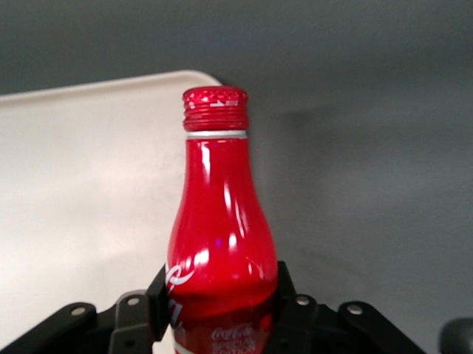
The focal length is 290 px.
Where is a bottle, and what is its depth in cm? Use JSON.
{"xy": [222, 261], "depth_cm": 11.0}
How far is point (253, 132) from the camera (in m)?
0.222
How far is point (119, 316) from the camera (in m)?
0.097
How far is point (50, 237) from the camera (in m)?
0.237
